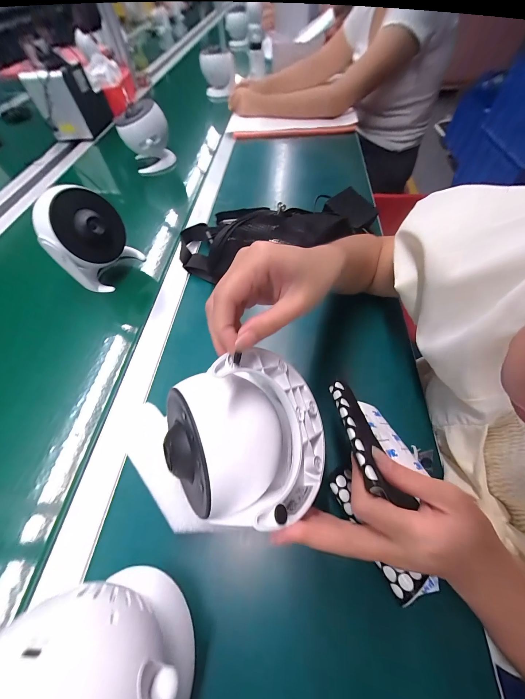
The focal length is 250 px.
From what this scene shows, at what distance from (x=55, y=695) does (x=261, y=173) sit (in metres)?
0.814

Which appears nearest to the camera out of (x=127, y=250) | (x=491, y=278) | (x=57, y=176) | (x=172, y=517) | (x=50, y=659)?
(x=50, y=659)

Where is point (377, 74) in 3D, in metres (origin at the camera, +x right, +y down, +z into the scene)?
(0.390, -0.937, 0.856)

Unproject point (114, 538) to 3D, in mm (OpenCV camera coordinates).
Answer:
(-152, 194, 257)

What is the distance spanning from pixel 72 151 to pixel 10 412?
85.1 cm

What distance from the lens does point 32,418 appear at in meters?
0.811

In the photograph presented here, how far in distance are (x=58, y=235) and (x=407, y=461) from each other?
0.515 metres

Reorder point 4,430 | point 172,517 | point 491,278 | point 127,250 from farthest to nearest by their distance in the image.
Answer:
point 4,430
point 127,250
point 172,517
point 491,278

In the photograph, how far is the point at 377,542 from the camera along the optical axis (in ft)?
0.497

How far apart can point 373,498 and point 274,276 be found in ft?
0.503

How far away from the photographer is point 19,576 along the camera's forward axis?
25.4cm

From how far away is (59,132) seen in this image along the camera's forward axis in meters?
0.779

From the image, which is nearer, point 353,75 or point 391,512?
point 391,512

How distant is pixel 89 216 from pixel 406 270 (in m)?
0.438

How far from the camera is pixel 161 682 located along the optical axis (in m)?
0.151

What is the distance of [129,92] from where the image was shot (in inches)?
44.12

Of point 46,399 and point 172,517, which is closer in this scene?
point 172,517

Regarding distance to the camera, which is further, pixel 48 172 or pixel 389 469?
pixel 48 172

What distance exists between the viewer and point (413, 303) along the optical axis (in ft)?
0.898

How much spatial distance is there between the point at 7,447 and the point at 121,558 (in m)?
0.808

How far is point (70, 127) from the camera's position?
748mm

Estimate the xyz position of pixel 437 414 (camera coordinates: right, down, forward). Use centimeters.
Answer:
(19.1, 7.0, 27.3)

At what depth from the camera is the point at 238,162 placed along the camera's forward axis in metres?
0.614
